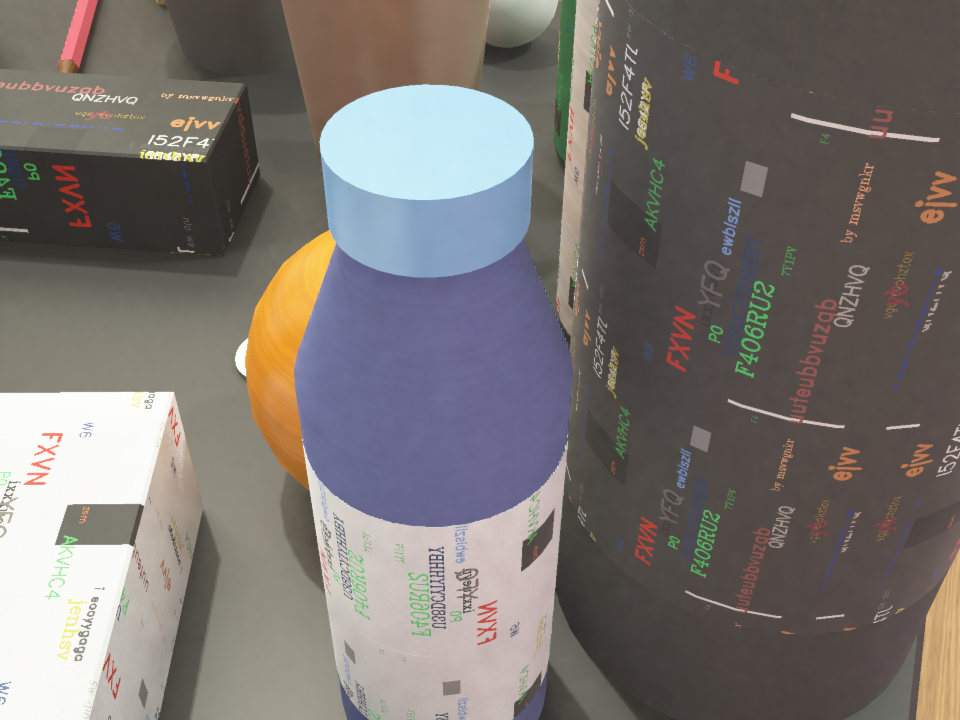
Quick one: how much further out is pixel column 228, row 103 than the bottle at column 434, row 411? Round it.
=> Something like 0.20 m.
I need the depth offset of pixel column 45, row 23 relative to pixel column 948, row 565, please. Round it.
=> 0.26 m behind.
If I'm looking through this camera, how far away is pixel column 539, row 261? Round it.
=> Estimated at 0.37 m.
What's the distance from my viewpoint to pixel column 379, row 343? Round it.
=> Pixel column 379, row 343 sits about 0.16 m away.
